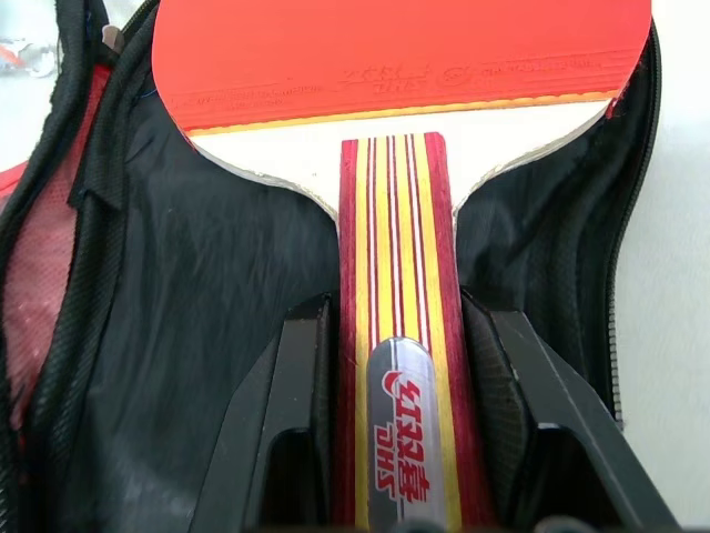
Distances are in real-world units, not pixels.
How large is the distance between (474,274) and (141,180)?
0.106 metres

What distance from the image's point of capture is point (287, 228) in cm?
12.6

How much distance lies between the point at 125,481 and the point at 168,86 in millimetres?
108

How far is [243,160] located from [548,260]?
0.283 feet

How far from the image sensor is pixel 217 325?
11.1 centimetres

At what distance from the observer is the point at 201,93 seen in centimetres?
12.7

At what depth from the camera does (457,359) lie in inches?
3.13

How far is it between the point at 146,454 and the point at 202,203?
7.0 cm

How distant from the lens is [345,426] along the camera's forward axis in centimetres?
7.7

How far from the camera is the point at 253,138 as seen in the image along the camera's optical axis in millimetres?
121

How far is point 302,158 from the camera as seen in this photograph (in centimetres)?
11.6

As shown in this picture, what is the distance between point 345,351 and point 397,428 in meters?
0.016

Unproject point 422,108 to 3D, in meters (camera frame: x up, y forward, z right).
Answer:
(0.042, 0.116, 0.019)

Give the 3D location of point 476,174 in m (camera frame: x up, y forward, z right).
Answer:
(0.022, 0.106, 0.031)

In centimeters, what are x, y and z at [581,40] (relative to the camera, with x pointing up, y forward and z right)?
(6.1, 11.6, 6.3)

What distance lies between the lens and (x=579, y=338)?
0.103 metres

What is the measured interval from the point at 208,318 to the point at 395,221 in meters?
0.054

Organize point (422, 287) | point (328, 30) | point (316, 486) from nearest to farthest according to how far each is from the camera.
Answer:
point (316, 486) < point (422, 287) < point (328, 30)

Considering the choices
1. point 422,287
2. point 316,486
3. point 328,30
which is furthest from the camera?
point 328,30

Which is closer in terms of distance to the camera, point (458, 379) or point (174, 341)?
point (458, 379)

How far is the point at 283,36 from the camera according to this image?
0.131 meters

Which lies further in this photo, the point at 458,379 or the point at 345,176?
the point at 345,176
